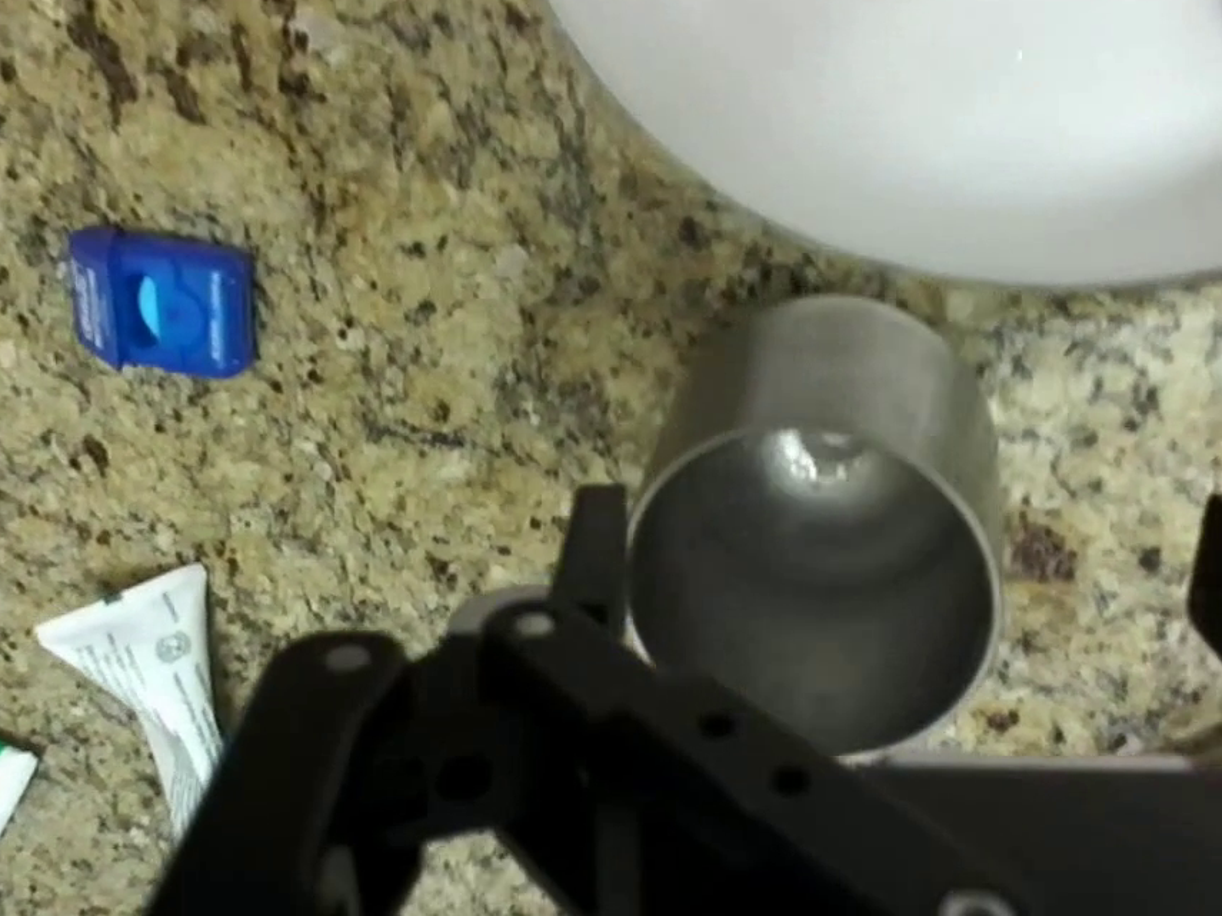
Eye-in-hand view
Depth estimate for the silver cup seen at (819, 515), please. Use centimetres. Tell me briefly.
That's 30.4 centimeters.
will need to grip the blue box seen at (163, 302), how wide is it
Use centimetres. Tell me briefly.
Probably around 5.5 centimeters.
I'm trying to figure out if the worktop seen at (409, 373) or the sink seen at (984, 100) is closer to the camera. Which? Tell me briefly.
The sink is closest.
Determine the distance from the blue box seen at (163, 302) to the sink seen at (984, 100). Use centimetres. Tell me briefly.
24.9 centimeters
